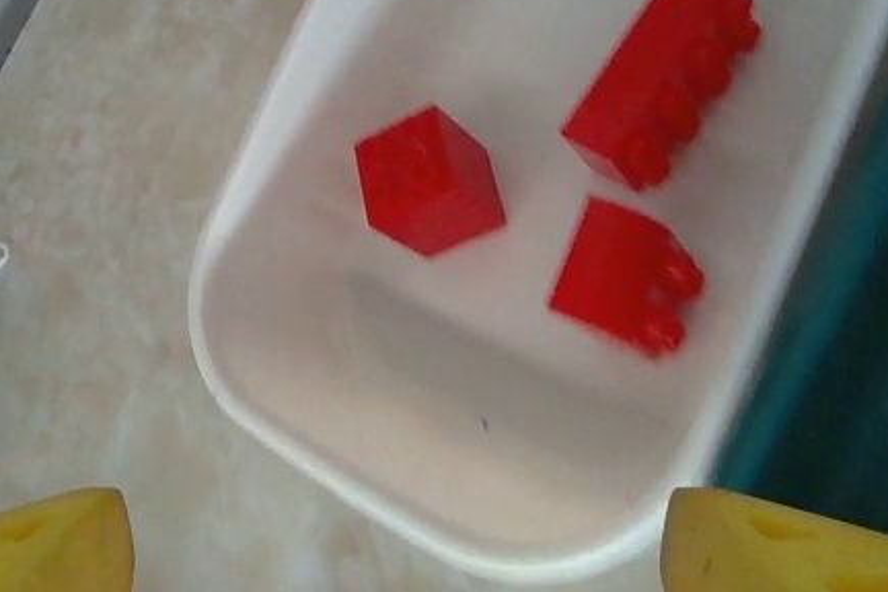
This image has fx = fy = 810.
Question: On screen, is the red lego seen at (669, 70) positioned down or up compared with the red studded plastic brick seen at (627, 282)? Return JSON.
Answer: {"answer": "up"}

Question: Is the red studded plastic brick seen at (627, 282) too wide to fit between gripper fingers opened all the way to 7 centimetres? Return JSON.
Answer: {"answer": false}

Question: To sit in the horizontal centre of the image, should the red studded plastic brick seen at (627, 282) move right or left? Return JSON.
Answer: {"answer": "left"}

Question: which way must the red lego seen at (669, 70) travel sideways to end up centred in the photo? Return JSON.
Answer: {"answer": "left"}

